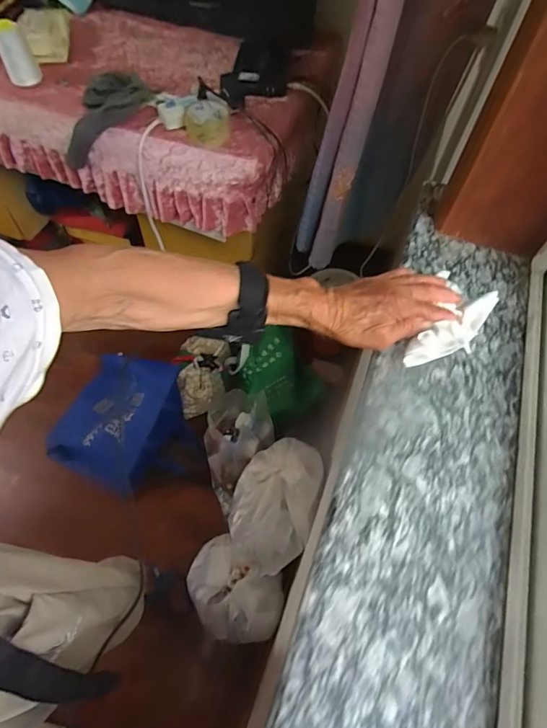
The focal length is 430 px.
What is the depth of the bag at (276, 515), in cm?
101.1
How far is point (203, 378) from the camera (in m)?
1.259
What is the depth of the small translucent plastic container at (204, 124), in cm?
81.7
